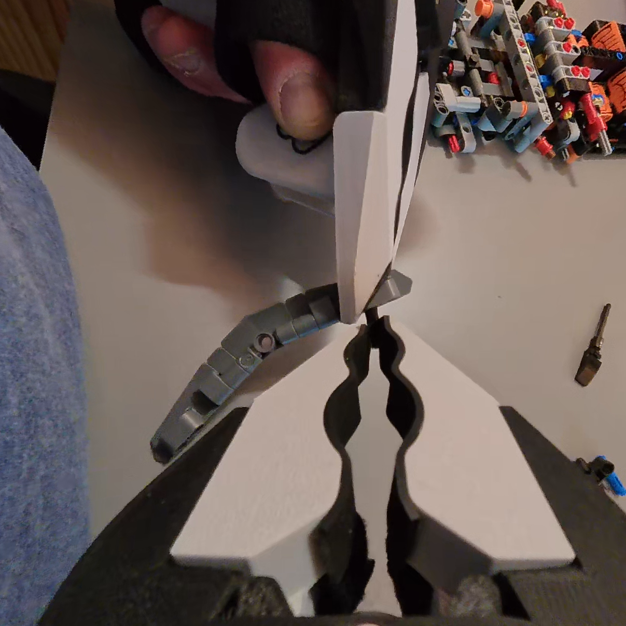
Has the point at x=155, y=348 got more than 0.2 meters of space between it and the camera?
No.
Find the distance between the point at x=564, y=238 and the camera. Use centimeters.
I'd estimate 24.6 centimeters.
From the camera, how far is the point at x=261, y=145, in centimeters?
The point at x=261, y=145 sits about 15.4 centimeters away.
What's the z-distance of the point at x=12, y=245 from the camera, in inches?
That's 5.2 inches.
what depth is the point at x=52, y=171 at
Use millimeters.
Roughly 186 millimeters.
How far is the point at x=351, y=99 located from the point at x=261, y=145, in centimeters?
It's about 4.0 centimeters.
